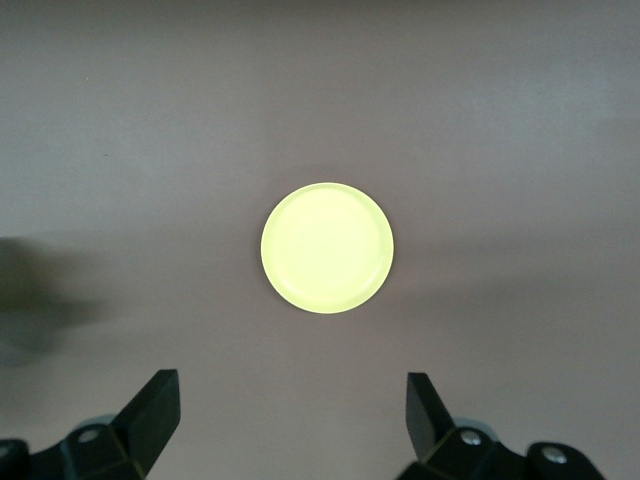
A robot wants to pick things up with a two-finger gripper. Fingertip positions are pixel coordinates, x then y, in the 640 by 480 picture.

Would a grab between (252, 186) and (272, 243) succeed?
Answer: No

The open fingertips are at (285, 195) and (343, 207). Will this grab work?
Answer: No

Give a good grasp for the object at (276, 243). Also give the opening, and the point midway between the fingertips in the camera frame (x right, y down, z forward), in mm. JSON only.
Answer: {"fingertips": [[306, 172], [322, 230]], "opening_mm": 83, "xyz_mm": [-11, -56, 542]}

